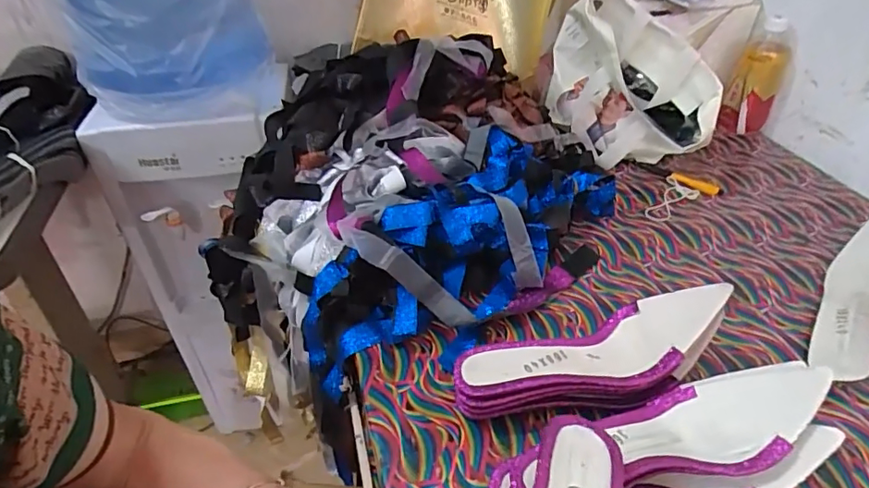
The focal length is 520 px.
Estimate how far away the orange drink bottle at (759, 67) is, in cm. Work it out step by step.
Opposite edges: (782, 16), (733, 133)
True span ≈ 20.8 cm
Apparent span = √((782 - 733)² + (133 - 16)²) = 127 px
Depth = focal length · true span / apparent span = 520 · 20.8 / 127 = 85.2 cm
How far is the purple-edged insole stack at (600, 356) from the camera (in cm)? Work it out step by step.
Opposite edges: (455, 400), (721, 321)
True span ≈ 24.7 cm
Apparent span = √((721 - 455)² + (400 - 321)²) = 277 px
Depth = focal length · true span / apparent span = 520 · 24.7 / 277 = 46.4 cm
